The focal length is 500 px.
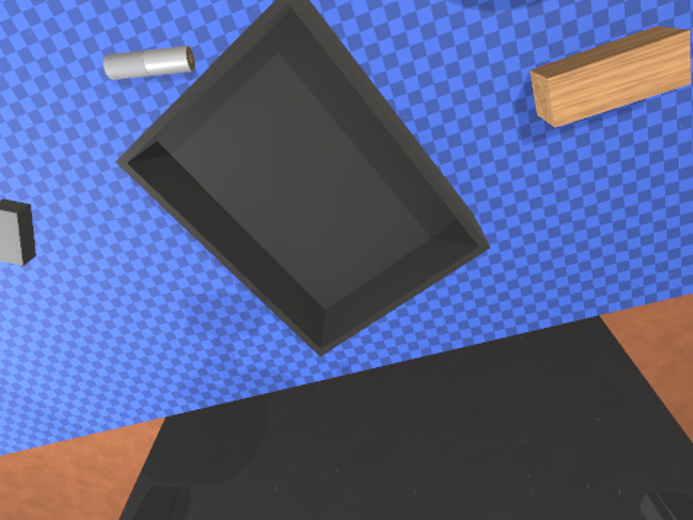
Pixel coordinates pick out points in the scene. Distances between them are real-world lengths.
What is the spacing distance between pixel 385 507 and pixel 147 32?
2.165ft

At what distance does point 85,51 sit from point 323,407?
0.721 meters

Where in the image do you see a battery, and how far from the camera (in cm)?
(149,63), 36.7 cm

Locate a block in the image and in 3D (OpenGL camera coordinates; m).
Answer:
(612, 75), at (0.180, 0.126, -0.343)

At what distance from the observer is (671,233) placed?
44.2 cm

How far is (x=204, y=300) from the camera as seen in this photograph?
19.25 inches

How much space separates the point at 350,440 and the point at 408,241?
50.9 centimetres

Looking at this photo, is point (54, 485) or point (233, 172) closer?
point (233, 172)

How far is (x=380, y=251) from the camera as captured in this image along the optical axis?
0.454 meters

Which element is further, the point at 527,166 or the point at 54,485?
the point at 54,485

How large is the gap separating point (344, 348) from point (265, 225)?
6.20 inches

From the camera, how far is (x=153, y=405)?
1.835 feet

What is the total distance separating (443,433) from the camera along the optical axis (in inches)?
31.17

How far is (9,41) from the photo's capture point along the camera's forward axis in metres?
0.378

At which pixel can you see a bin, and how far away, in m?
(305,181), 0.424 m

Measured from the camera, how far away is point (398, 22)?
1.204 feet

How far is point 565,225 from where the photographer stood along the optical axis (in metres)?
0.441

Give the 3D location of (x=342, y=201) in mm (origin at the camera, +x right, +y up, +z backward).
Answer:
(-3, 51, -432)

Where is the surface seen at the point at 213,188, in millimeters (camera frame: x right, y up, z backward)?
(-116, 62, -429)
